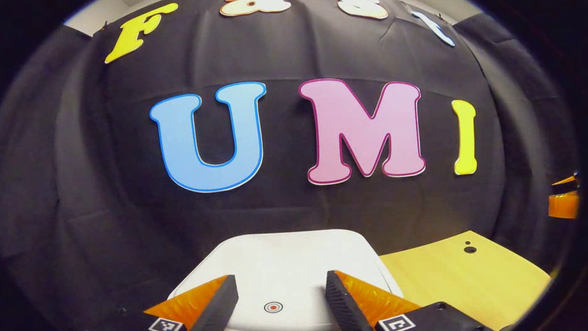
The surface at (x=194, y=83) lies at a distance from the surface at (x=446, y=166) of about 80.8 cm.
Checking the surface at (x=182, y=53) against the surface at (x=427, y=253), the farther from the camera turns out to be the surface at (x=427, y=253).
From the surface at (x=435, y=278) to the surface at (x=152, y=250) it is 96.6 cm.
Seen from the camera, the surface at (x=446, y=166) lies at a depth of 52.0 cm.
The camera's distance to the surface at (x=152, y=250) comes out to 53.6 cm.
